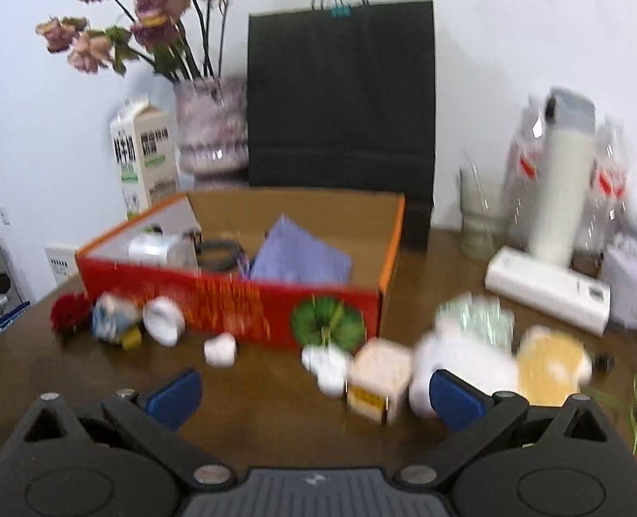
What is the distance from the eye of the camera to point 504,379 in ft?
0.568

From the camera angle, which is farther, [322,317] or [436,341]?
[322,317]

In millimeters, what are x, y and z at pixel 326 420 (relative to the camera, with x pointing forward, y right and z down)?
(221, 6, 110)

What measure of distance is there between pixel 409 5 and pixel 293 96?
0.192 metres

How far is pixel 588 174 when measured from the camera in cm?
30.4

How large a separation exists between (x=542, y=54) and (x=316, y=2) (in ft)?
1.143

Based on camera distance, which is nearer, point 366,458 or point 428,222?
point 366,458

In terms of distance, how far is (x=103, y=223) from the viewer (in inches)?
32.45

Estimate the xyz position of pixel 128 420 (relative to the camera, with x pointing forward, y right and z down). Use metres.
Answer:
(0.066, -0.044, 0.037)

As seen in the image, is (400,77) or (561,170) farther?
(400,77)

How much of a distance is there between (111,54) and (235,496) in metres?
0.578

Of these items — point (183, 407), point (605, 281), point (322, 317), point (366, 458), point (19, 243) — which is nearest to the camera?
point (183, 407)

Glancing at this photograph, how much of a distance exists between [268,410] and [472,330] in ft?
0.515

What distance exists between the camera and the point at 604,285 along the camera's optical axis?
31.4 cm

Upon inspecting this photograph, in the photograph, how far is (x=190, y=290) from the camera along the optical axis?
280 millimetres

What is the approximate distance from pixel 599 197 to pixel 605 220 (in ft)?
0.150

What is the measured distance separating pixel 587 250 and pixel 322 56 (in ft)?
1.588

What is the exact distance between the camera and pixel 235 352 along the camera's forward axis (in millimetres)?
279

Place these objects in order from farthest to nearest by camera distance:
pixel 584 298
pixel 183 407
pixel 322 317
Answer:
pixel 584 298, pixel 322 317, pixel 183 407

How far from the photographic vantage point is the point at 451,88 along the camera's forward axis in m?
0.447

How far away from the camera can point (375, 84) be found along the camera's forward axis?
38.5cm

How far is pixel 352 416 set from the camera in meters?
0.224

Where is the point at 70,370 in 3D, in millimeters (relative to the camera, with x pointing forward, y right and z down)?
(260, -238, 101)
